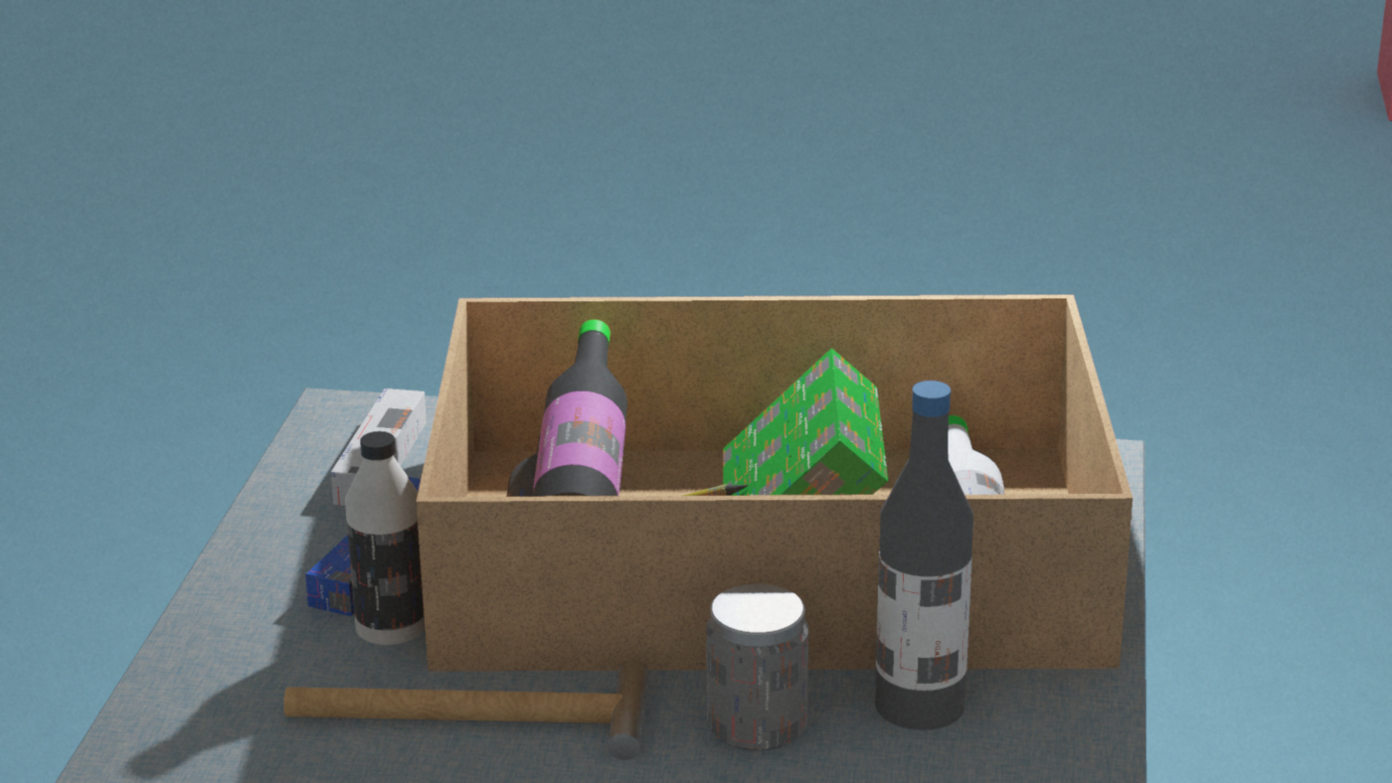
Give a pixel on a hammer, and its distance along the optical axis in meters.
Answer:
[491, 705], 2.121 meters

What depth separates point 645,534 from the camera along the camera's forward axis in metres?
2.140

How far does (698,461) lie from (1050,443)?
354 mm

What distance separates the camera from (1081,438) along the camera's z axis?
2374mm

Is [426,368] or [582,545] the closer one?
[582,545]

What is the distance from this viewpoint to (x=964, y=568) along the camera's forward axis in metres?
2.064

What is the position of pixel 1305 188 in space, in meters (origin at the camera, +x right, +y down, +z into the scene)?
(1.169, -0.390, 4.869)

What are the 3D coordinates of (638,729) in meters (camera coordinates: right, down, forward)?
(-0.047, 0.279, 2.089)

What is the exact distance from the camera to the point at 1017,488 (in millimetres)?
2475

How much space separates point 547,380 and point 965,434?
416 mm

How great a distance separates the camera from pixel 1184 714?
3306 millimetres

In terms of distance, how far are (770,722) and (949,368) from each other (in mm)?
554

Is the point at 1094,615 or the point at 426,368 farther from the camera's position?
the point at 426,368

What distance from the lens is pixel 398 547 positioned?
2.202 m

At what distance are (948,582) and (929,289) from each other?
245.2cm

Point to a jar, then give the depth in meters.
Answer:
[757, 667], 2.050 meters

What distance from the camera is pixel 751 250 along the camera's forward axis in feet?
15.201

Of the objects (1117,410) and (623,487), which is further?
(1117,410)

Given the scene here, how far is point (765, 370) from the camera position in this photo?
250.8cm
